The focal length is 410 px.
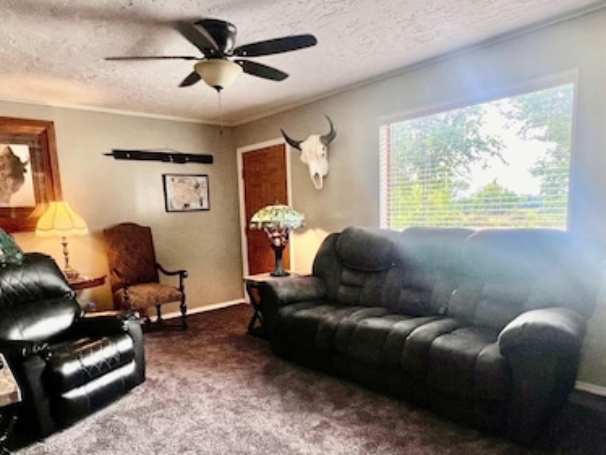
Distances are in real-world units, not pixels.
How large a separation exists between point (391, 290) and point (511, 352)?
126 centimetres

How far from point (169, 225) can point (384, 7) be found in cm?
344

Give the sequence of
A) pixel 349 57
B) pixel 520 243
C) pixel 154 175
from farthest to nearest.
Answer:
pixel 154 175 > pixel 349 57 > pixel 520 243

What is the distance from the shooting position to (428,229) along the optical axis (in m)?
3.33

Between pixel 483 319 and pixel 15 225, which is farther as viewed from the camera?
pixel 15 225

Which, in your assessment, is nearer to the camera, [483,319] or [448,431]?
[448,431]

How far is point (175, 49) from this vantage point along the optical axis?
2969 mm

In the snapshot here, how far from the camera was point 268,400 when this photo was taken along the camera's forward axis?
2566 mm

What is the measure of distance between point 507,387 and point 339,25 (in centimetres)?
236

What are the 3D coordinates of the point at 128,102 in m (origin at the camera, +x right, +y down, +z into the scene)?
(-1.81, -1.25, 4.26)

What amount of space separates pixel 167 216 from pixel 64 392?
9.58 ft

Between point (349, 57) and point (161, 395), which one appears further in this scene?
point (349, 57)

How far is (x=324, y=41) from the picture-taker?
299 centimetres

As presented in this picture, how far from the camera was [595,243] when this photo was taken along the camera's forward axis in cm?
266

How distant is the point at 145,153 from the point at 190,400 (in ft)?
10.1

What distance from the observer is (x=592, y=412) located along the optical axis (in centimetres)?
237

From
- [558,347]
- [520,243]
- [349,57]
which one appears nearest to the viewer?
[558,347]

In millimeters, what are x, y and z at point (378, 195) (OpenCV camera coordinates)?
(708, -279, 3957)

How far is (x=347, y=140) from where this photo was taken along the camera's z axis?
4190 mm

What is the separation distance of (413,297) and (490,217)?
870mm

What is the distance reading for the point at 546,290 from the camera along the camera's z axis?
8.33 feet

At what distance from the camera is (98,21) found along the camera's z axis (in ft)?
8.18

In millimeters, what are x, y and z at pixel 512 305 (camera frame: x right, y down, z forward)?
(1346, 520, 2626)
